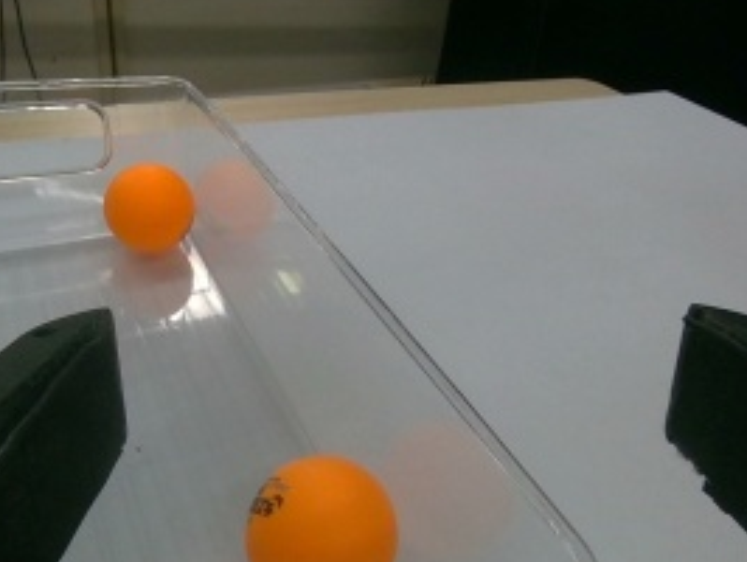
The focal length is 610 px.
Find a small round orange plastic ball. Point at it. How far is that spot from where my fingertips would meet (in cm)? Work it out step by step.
Where the fingertips would meet: at (386, 335), depth ≈ 11.4 cm
Small round orange plastic ball: at (150, 198), depth ≈ 26.8 cm
Ahead = object depth - fingertip depth = 26.8 - 11.4 = 15.4 cm
Right of the fingertips ≈ -9.1 cm
Down from the fingertips ≈ -5.0 cm
Total distance = √(ahead² + right² + down²) = √(15.4² + (-9.1)² + (-5.0)²) = 18.6 cm
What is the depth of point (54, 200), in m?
0.310
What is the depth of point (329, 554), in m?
0.149
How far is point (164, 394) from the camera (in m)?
0.228
